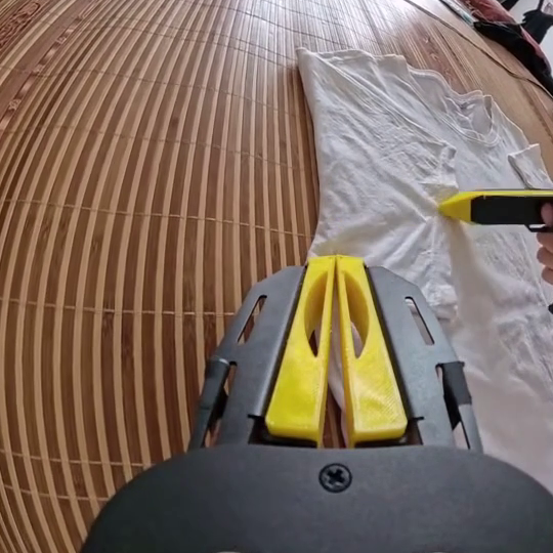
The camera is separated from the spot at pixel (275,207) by 0.244 m.
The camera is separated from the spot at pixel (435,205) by 0.301 m.
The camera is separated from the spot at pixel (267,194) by 0.246 m.
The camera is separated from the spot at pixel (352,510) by 0.042 m.
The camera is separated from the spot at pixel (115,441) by 0.155 m.
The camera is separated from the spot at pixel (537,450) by 0.242 m.
